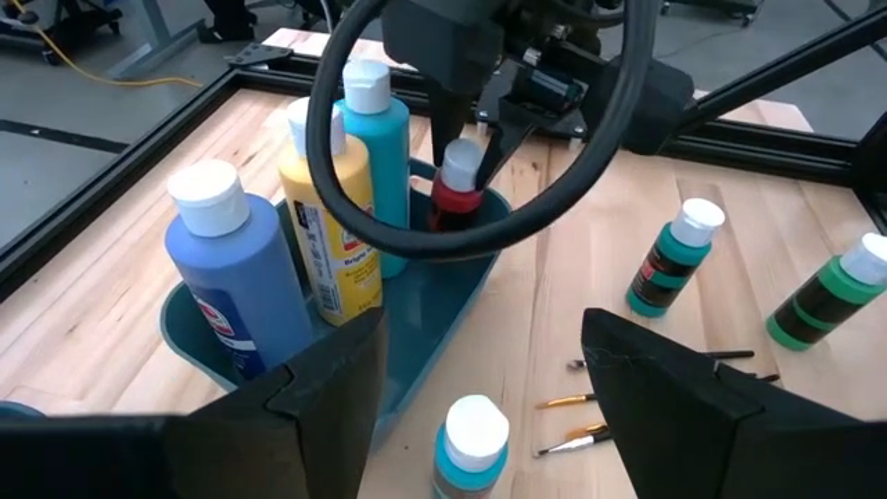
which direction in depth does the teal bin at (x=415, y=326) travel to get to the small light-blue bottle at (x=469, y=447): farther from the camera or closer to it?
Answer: closer
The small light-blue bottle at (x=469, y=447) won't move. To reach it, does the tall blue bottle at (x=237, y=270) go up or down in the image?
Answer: down
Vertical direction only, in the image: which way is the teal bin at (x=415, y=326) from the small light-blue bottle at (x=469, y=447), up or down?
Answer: up
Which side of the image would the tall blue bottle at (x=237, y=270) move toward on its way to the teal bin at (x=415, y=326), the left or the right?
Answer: right
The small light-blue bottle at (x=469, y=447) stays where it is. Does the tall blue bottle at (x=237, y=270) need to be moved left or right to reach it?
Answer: right
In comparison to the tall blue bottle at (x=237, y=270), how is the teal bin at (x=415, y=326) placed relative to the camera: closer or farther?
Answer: farther
